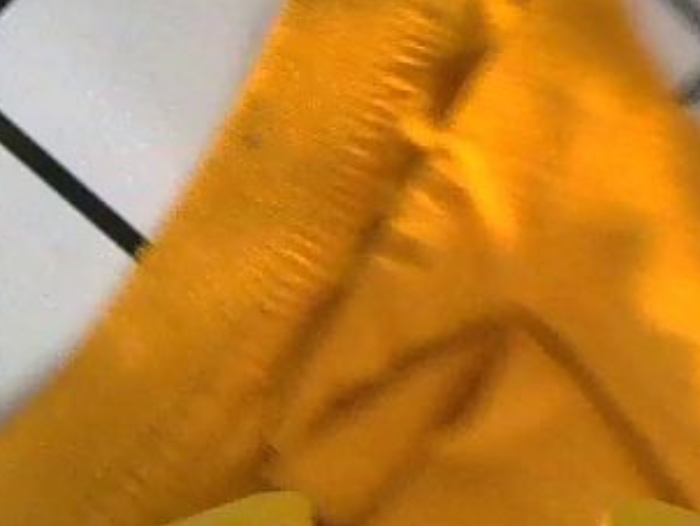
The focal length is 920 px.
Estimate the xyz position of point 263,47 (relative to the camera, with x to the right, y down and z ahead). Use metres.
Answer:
(-0.015, -0.037, 0.159)

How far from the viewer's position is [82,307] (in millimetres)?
161

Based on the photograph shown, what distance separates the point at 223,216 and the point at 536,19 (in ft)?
0.207

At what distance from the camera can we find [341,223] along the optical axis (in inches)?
6.25

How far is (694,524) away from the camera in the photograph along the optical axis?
0.268 ft

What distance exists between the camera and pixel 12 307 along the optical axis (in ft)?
0.525

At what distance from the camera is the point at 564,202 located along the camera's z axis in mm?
156

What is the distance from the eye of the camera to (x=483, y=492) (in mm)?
162

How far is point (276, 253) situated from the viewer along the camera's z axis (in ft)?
0.523

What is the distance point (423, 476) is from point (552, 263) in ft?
0.143

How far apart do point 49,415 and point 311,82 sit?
71mm

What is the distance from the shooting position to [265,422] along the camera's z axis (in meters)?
0.161

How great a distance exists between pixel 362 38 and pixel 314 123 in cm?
1.7

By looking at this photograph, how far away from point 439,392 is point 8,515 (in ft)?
0.246

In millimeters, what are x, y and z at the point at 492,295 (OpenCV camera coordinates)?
(25, 6, 159)

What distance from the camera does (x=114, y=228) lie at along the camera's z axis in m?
0.160

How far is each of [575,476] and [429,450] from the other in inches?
1.06

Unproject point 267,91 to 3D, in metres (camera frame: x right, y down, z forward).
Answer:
(-0.014, -0.029, 0.158)
